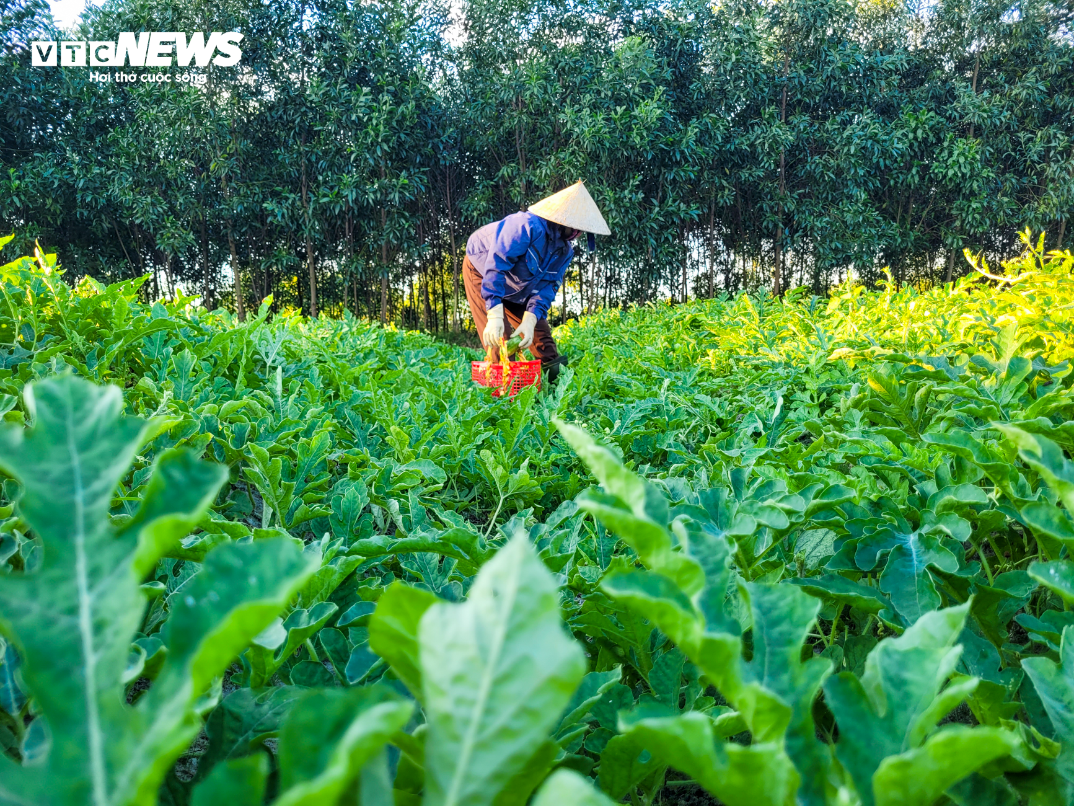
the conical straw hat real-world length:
0.40 meters.
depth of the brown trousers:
4.21 meters.
